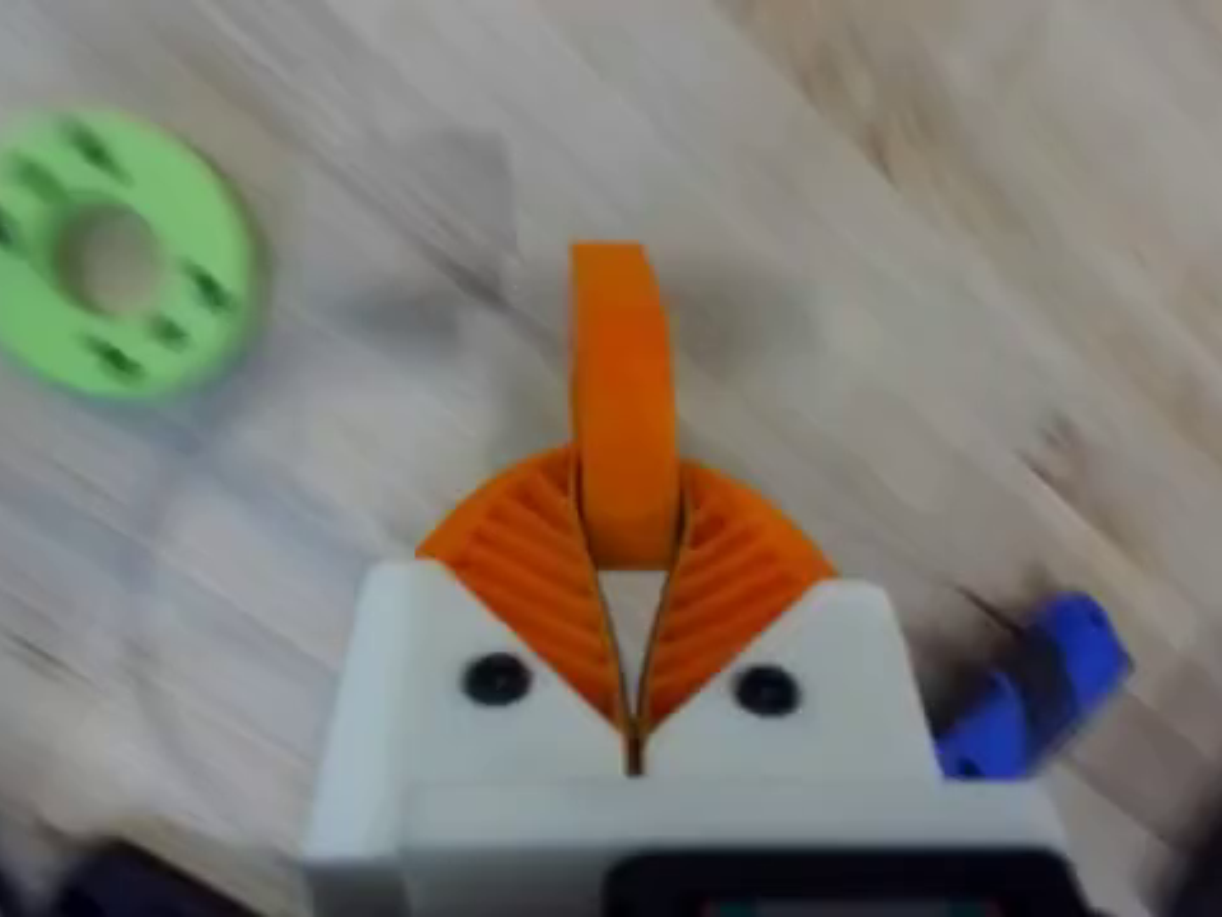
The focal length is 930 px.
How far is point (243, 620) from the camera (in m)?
0.350
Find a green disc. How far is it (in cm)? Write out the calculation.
Location: (75, 164)
Opposite edges: (93, 110), (108, 395)
Size in pixels = sqrt((108 - 93)**2 + (395 - 110)**2) = 285 px
Actual size ~ 9.0 cm
Depth = focal length * actual size / size in pixels = 930 * 9.0 / 285 = 29.4 cm
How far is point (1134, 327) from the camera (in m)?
0.407
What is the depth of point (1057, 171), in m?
0.386
